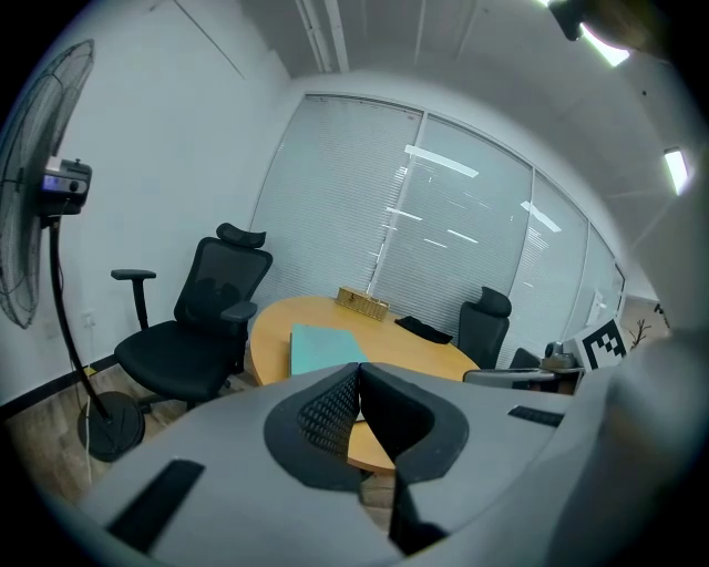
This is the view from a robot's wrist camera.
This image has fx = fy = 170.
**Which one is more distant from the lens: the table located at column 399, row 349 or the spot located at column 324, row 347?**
The table, by depth.

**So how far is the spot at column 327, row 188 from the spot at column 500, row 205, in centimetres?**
Roughly 129.6 centimetres.

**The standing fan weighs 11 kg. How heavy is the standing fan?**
The standing fan weighs 11 kg.

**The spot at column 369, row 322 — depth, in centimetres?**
Close to 81.3 centimetres.

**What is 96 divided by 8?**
96 divided by 8 is 12.

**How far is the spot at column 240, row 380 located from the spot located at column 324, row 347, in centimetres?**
Around 103.4 centimetres, point to point.

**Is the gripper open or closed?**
It looks partly open.

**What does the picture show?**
A wide-angle view from a gripper shows an office with a rounded wooden table, black chairs, a standing fan and glass panels with blinds.

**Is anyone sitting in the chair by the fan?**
No, that chair is empty.

